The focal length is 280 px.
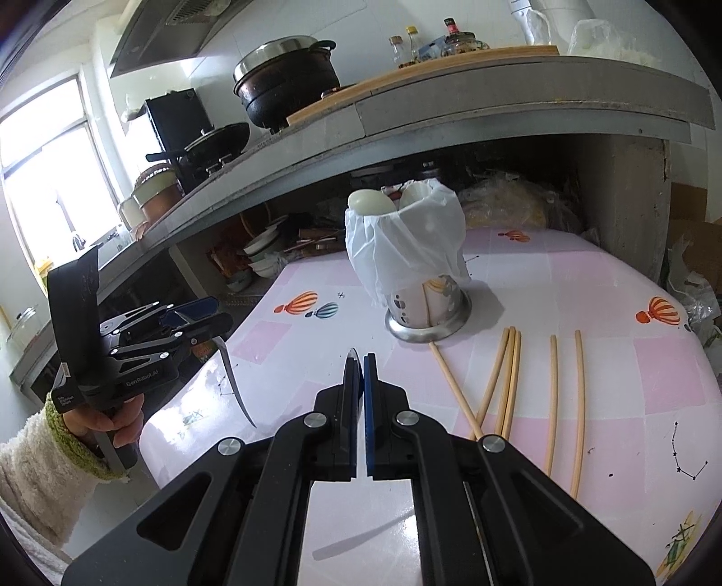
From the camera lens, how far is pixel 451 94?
271 millimetres

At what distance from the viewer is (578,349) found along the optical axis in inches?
8.66

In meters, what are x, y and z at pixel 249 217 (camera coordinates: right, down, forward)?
(-0.511, -0.381, 1.206)

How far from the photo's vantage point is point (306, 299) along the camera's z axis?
51.9cm

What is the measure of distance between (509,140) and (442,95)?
0.549 meters

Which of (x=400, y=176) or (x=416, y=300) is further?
(x=400, y=176)

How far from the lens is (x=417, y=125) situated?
1.047 feet

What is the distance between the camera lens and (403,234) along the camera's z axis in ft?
0.827

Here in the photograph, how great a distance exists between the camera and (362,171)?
0.817 m

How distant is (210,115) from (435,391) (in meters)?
1.562

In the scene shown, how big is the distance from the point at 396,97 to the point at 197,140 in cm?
76.4

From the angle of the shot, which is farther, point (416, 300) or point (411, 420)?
point (416, 300)

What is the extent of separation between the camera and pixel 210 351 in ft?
3.742

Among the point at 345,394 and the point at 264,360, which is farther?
the point at 264,360

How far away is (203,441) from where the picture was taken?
11.93 inches

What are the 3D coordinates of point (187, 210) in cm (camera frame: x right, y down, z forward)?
(-49.4, -25.3, 66.5)

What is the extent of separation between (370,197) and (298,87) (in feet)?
1.589

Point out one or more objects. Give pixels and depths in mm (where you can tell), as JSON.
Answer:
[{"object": "table", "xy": [587, 280], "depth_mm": 287}, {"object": "fleecy sleeve", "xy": [50, 460]}]
